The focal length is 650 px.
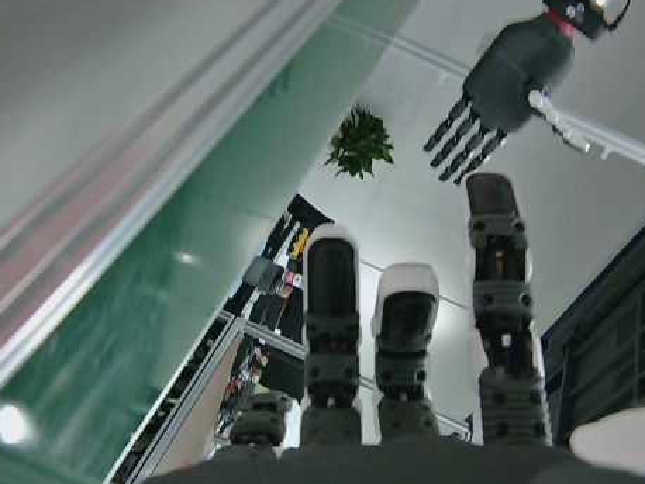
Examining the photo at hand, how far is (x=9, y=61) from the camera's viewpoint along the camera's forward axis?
476mm

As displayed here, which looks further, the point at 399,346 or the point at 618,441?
the point at 399,346

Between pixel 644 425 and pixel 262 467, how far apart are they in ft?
0.227

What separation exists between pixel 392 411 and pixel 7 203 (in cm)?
44.8

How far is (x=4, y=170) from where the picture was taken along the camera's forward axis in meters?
0.524

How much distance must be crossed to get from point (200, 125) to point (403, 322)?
20.3 centimetres

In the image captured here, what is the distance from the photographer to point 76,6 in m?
0.524

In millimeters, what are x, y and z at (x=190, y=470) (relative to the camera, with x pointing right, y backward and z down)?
(-19, -94, 33)

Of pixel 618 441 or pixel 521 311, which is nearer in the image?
pixel 618 441

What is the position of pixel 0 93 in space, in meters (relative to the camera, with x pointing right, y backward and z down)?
(-0.229, -0.481, -0.106)

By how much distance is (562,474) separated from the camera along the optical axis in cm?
7.2

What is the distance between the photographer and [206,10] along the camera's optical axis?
2.471 feet

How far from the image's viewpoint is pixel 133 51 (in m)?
0.637

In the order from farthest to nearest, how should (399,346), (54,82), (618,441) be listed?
(54,82) > (399,346) > (618,441)

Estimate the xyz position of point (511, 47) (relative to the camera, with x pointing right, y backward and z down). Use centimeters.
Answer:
(21.5, -74.6, -22.1)

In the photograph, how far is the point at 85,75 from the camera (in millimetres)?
574

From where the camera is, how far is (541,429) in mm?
165

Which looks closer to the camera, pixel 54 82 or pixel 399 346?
pixel 399 346

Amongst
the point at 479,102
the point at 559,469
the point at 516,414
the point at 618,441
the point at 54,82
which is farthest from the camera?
the point at 479,102

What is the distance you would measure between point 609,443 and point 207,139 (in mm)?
292

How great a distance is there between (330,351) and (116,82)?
51.4cm

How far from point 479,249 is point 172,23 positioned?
0.589 meters

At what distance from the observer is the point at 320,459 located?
0.305 feet
